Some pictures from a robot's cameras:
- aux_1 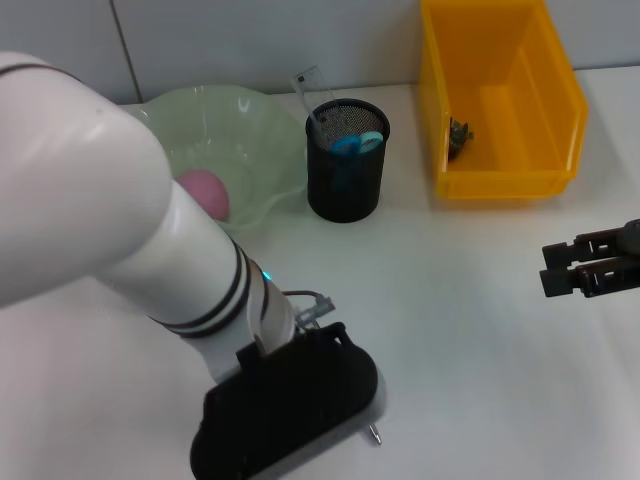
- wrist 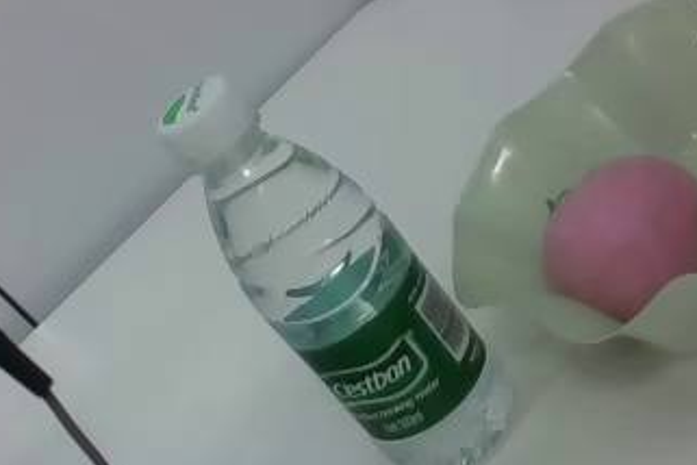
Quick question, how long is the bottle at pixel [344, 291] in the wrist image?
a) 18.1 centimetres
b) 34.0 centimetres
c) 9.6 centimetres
a) 18.1 centimetres

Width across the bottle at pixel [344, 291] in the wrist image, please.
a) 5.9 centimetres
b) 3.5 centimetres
a) 5.9 centimetres

